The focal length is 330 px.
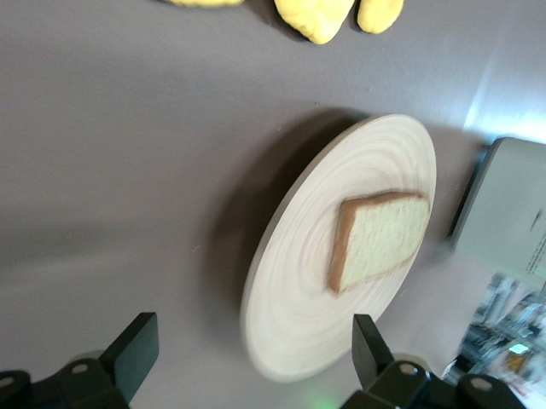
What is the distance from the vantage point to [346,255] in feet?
1.113

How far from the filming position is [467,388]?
94 millimetres

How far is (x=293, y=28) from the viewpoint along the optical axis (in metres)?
0.241

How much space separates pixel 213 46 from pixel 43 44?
0.092 meters

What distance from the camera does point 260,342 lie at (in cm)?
30.3

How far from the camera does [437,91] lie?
0.414 metres

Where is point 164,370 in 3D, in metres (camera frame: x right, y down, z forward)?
(-0.096, 0.140, 0.284)

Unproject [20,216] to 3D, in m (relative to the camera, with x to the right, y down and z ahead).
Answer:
(-0.136, 0.005, 0.174)

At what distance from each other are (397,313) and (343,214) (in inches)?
15.55

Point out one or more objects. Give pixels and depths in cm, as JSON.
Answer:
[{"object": "toast", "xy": [380, 239], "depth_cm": 37.1}, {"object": "plate", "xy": [299, 316], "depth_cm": 35.2}]

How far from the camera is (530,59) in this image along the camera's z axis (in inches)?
23.07

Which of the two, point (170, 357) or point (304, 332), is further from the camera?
point (304, 332)

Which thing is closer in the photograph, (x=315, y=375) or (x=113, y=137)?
(x=113, y=137)

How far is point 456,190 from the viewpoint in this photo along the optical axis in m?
0.589

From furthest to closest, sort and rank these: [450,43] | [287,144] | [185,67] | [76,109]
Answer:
[450,43] → [287,144] → [185,67] → [76,109]

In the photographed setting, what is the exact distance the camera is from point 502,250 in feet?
1.967

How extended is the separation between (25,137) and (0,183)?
0.026 meters

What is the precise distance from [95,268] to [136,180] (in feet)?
0.208
